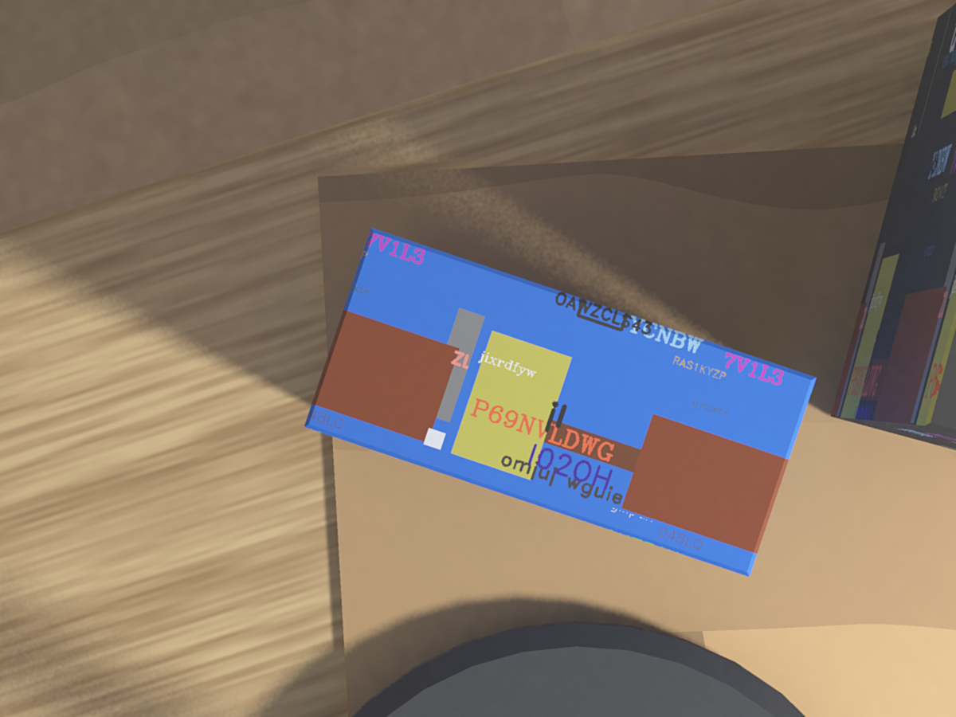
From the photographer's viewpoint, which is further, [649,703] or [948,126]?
[649,703]

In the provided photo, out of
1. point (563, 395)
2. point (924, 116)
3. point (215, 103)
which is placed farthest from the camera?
point (215, 103)

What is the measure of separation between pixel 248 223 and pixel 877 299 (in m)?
0.152

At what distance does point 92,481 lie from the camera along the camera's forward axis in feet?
2.789

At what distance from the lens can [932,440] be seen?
2.642 feet

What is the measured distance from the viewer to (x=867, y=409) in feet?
2.529

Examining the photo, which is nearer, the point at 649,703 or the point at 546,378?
the point at 546,378

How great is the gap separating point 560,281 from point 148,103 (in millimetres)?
887

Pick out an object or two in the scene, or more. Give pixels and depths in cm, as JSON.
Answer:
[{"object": "box", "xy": [560, 401], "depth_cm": 68.5}]

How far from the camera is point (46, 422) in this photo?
850 mm

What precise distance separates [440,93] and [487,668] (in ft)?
0.452

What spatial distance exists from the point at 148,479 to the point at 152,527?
1.2 centimetres

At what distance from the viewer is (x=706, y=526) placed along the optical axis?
68.5 centimetres

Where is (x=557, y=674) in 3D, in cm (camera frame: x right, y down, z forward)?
(1.8, 7.3, 82.9)

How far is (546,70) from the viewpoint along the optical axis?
2.792 feet

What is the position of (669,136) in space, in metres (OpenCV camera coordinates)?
(0.046, -0.053, 0.851)

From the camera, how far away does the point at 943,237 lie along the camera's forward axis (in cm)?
71.8

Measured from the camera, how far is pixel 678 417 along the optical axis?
0.685 m
